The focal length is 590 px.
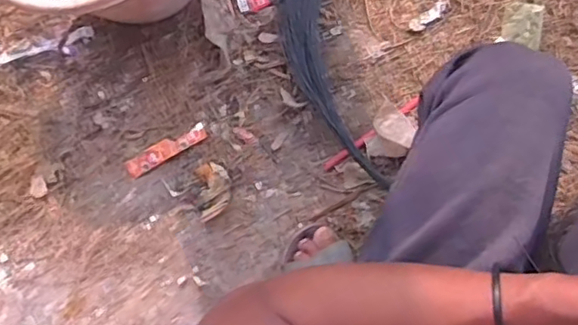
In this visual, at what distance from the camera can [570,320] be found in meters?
0.31

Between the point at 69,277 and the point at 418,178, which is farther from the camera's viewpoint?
the point at 69,277

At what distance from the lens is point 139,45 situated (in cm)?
86.9

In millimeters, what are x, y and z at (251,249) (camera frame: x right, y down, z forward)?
(-43, 111, 821)

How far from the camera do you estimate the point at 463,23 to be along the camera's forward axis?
799 millimetres

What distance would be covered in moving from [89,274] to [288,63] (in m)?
0.38

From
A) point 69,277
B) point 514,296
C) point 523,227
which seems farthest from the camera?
point 69,277

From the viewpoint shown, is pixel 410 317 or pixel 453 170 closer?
pixel 410 317

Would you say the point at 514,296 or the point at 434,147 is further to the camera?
the point at 434,147

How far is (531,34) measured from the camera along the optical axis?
2.517 feet

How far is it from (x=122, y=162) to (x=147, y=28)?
19.3cm

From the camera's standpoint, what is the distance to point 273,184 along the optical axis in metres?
0.83

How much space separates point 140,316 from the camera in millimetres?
826

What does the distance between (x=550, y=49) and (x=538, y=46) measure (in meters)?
0.02

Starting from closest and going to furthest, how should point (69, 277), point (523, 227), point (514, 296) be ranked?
1. point (514, 296)
2. point (523, 227)
3. point (69, 277)

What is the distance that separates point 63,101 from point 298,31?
35.0cm

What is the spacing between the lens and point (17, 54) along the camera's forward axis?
2.965 ft

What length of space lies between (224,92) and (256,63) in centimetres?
6.0

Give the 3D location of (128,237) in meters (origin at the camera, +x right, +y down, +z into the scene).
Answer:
(-0.204, 0.094, 0.848)

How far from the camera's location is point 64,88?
899mm

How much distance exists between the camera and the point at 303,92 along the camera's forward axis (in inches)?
32.11

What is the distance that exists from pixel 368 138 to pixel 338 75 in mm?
110

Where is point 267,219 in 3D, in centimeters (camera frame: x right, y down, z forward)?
(-2.4, 7.4, 82.4)
